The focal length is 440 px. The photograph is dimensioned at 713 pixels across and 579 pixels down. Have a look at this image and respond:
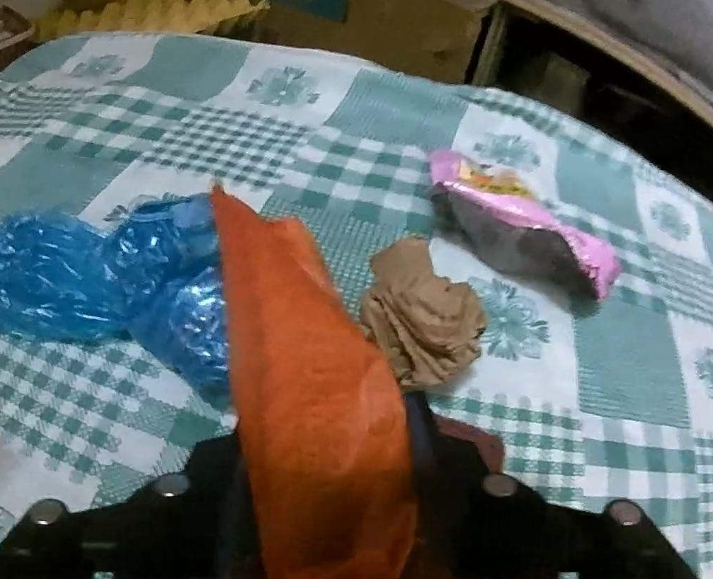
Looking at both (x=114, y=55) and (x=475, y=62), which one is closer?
(x=114, y=55)

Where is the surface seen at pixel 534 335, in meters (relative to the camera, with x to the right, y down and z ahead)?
(0.080, 0.021, 0.183)

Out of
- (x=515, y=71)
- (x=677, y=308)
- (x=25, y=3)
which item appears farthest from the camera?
(x=515, y=71)

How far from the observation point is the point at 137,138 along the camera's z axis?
0.713ft

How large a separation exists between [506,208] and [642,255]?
15.6cm

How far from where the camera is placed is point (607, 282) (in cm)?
19.9

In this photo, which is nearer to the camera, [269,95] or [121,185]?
[121,185]

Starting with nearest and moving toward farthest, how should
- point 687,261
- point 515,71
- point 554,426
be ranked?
point 554,426 < point 687,261 < point 515,71

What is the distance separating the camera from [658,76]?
480 millimetres

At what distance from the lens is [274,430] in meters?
0.088

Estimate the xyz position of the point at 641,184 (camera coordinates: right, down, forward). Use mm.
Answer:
(245, -89, 308)

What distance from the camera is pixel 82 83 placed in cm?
24.8

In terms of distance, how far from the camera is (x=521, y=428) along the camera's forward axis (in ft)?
0.498

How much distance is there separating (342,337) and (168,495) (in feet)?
0.174

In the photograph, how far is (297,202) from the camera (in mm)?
207

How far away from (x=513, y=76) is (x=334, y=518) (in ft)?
2.719

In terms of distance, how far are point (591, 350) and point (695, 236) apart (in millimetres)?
220

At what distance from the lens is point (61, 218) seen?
0.130 m

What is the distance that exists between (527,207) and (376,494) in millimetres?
130

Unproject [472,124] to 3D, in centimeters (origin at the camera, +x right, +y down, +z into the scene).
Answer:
(8.4, -11.7, 29.0)

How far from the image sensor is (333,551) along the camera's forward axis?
0.276ft

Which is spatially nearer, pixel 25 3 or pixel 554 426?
pixel 554 426

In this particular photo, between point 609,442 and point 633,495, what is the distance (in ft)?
0.088
